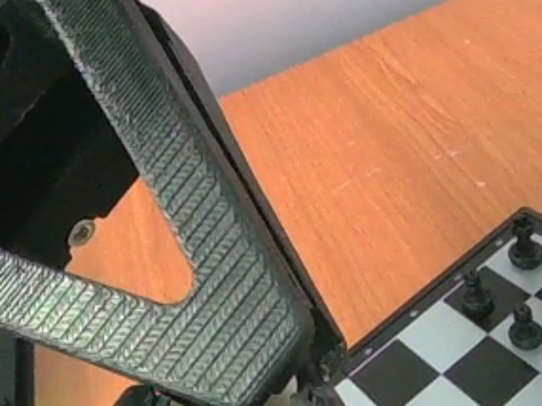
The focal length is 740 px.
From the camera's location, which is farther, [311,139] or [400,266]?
[311,139]

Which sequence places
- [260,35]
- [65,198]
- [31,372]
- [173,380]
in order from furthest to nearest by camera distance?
[260,35] → [31,372] → [65,198] → [173,380]

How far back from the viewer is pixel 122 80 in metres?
0.099

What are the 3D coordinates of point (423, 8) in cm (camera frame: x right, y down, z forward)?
(14.3, -18.3, 69.9)

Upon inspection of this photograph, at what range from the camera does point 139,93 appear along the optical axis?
0.098 metres

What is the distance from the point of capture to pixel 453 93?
1.771ft

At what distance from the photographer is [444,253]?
438 mm

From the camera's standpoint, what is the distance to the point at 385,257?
449 mm

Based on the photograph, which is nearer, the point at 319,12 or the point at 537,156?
the point at 537,156

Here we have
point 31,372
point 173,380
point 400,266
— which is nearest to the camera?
point 173,380

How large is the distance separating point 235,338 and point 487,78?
0.489 meters

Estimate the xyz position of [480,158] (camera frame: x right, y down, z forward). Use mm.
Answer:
(134, -29, 485)

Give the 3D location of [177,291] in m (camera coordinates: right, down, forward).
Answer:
(-0.061, 0.057, 0.482)

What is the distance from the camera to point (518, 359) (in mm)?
358

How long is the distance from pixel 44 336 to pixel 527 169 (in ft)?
1.370

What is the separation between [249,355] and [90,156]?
0.188 feet

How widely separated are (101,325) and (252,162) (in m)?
0.467

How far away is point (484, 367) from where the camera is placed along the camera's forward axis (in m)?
0.361

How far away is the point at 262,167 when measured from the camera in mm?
549

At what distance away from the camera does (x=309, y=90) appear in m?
0.601

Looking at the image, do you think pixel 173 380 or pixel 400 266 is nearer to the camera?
pixel 173 380

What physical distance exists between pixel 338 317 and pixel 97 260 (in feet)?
0.634

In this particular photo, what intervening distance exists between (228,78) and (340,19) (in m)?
0.116
